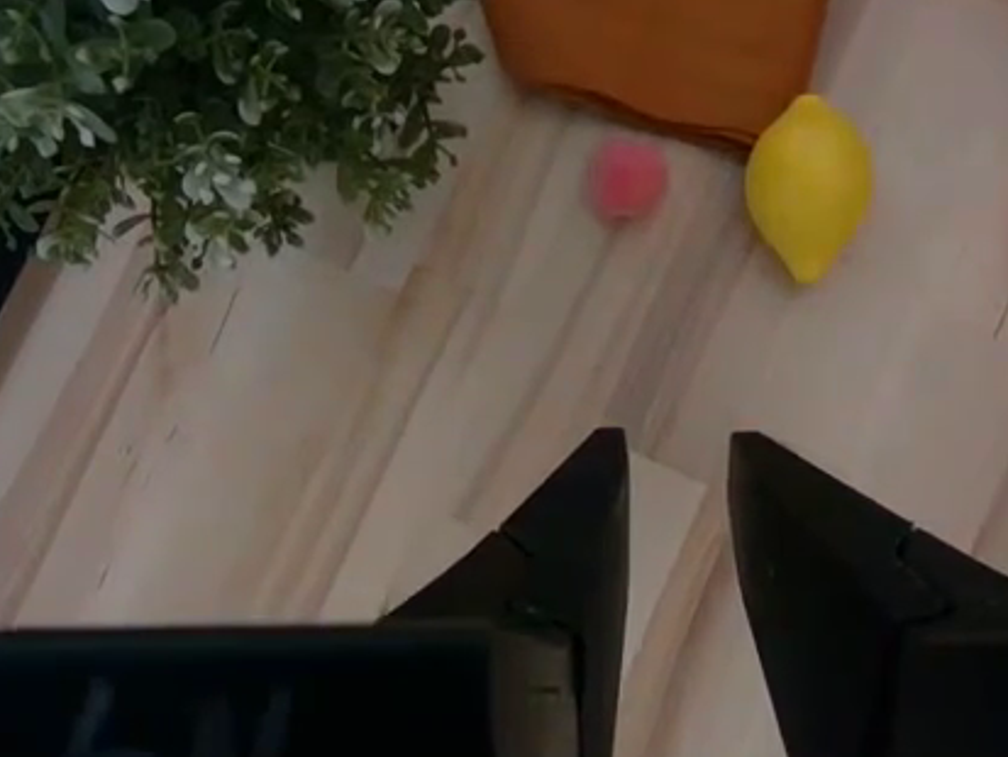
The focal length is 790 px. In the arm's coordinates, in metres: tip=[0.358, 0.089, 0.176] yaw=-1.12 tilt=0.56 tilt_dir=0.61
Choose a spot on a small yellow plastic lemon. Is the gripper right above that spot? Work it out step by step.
Small yellow plastic lemon: pixel (806, 174)
Spot straight below the gripper: (687, 495)
Gap right in the image: about 0.042 m
Gap up in the image: about 0.103 m
Image right, in the arm's axes = (cos(yaw), sin(yaw)) = (cos(-1.12), sin(-1.12)) = (0.436, -0.900)
Image up, in the arm's axes = (-sin(yaw), cos(yaw)) = (0.900, 0.436)
Move = gap right * image right + gap up * image up = 0.042 * (0.436, -0.900) + 0.103 * (0.900, 0.436) = (0.111, 0.007) m
Goal = tip + move = (0.358, 0.089) + (0.111, 0.007) = (0.469, 0.096) m
Length of the move = sqrt(0.111^2 + 0.007^2) = 0.111 m
Lined up (within 0.02 m)? 0.111 >= 0.02, so no
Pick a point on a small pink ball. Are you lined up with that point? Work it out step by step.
Small pink ball: pixel (628, 177)
Spot straight below the gripper: (687, 495)
Gap right in the image: about -0.018 m
Gap up in the image: about 0.112 m
Image right, in the arm's axes = (cos(yaw), sin(yaw)) = (cos(-1.12), sin(-1.12)) = (0.436, -0.900)
Image up, in the arm's axes = (-sin(yaw), cos(yaw)) = (0.900, 0.436)
Move = gap right * image right + gap up * image up = -0.018 * (0.436, -0.900) + 0.112 * (0.900, 0.436) = (0.093, 0.065) m
Goal = tip + move = (0.358, 0.089) + (0.093, 0.065) = (0.451, 0.154) m
Length of the move = sqrt(0.093^2 + 0.065^2) = 0.113 m
Lined up (within 0.02 m)? 0.113 >= 0.02, so no
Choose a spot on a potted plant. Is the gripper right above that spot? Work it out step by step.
Potted plant: pixel (111, 54)
Spot straight below the gripper: (687, 495)
Gap right in the image: about -0.108 m
Gap up in the image: about 0.081 m
Image right, in the arm's axes = (cos(yaw), sin(yaw)) = (cos(-1.12), sin(-1.12)) = (0.436, -0.900)
Image up, in the arm's axes = (-sin(yaw), cos(yaw)) = (0.900, 0.436)
Move = gap right * image right + gap up * image up = -0.108 * (0.436, -0.900) + 0.081 * (0.900, 0.436) = (0.026, 0.133) m
Goal = tip + move = (0.358, 0.089) + (0.026, 0.133) = (0.384, 0.222) m
Length of the move = sqrt(0.026^2 + 0.133^2) = 0.136 m
Lined up (within 0.02 m)? 0.136 >= 0.02, so no
